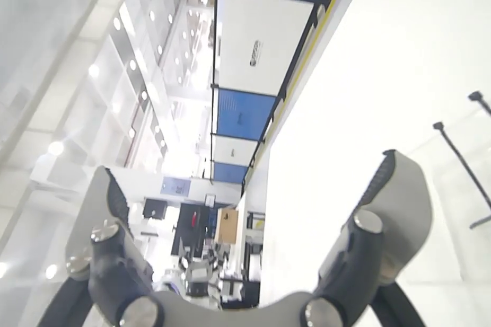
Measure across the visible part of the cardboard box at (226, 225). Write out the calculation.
Physical size: about 29.8 cm
Opposite edges: (225, 243), (228, 208)
Apparent size = sqrt((228 - 225)^2 + (243 - 208)^2) = 35 px
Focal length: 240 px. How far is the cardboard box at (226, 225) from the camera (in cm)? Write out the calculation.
Distance from the camera = focal length * physical size / apparent size = 240 * 29.8 / 35 = 204.3 cm
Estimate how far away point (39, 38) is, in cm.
503.1
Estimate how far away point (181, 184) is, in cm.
616.4
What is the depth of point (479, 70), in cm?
18.4
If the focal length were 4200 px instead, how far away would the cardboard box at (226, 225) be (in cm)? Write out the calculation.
Distance from the camera = focal length * physical size / apparent size = 4200 * 29.8 / 35 = 3576.0 cm
